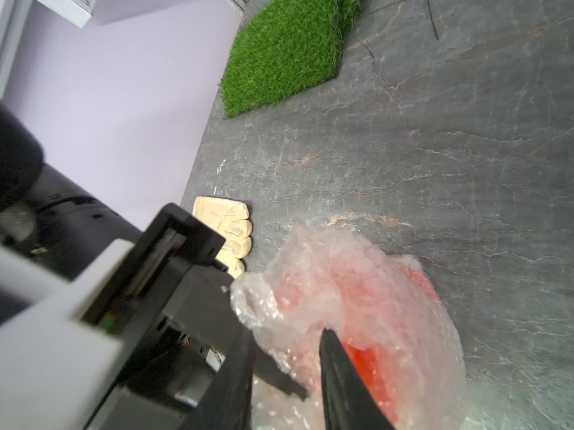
(1) Find the distance between pixel (366, 143) and the camera.
(1) 31.7 cm
(2) 58.3 cm
(3) 107.0 cm
Solution: 1
(2) Find the difference in distance from the camera, pixel (10, 20) versus pixel (363, 200).
(1) 13.2 cm
(2) 18.5 cm
(3) 25.9 cm
Solution: 1
(3) Pixel (526, 319) — depth?
(1) 30.7 cm
(2) 19.4 cm
Solution: 2
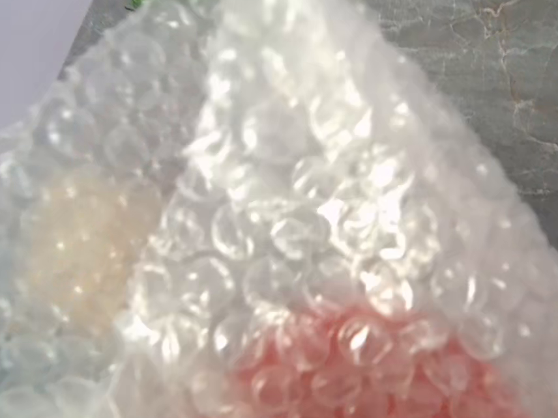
(4) Find the distance between pixel (1, 109) and the camera.
(1) 29.8 cm
(2) 61.8 cm
Solution: 2
(5) Pixel (515, 70) — depth?
(1) 125.3 cm
(2) 57.2 cm
(3) 26.1 cm
Solution: 3
